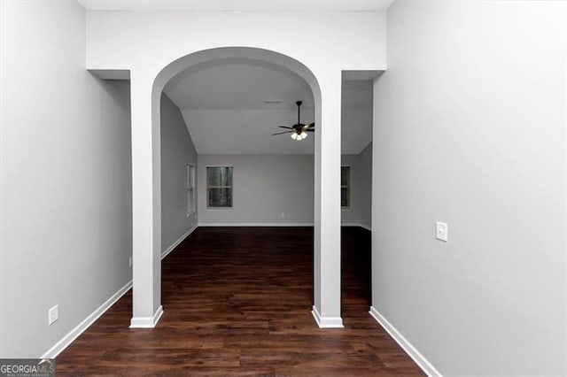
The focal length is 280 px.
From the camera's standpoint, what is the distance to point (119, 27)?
263 centimetres

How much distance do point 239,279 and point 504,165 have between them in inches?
133

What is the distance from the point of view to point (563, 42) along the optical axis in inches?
44.9

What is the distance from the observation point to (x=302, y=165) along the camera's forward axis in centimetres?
861

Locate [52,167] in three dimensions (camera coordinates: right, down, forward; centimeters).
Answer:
(-177, -16, 218)

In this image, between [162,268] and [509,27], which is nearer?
[509,27]

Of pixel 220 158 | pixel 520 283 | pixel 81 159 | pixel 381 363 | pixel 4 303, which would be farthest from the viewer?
pixel 220 158

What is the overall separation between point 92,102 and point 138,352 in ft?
7.51

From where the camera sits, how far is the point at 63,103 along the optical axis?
2303 millimetres

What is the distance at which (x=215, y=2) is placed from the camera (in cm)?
250

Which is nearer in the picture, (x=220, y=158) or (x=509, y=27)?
(x=509, y=27)

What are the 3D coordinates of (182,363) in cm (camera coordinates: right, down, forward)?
(-75, 129, 210)

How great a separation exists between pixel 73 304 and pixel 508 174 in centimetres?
325

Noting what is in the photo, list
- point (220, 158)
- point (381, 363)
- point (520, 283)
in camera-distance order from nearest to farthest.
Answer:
point (520, 283)
point (381, 363)
point (220, 158)

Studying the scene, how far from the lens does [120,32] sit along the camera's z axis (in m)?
2.63

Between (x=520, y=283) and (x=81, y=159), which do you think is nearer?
(x=520, y=283)

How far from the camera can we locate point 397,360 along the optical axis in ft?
7.07

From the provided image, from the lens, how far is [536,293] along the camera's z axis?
1253 mm

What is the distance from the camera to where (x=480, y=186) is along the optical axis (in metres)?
1.55

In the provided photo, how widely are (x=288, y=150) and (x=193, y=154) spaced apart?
266 centimetres

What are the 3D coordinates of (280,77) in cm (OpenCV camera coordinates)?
(-5, -182, 465)

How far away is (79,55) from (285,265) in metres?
3.73

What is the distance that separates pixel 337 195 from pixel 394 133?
75 centimetres
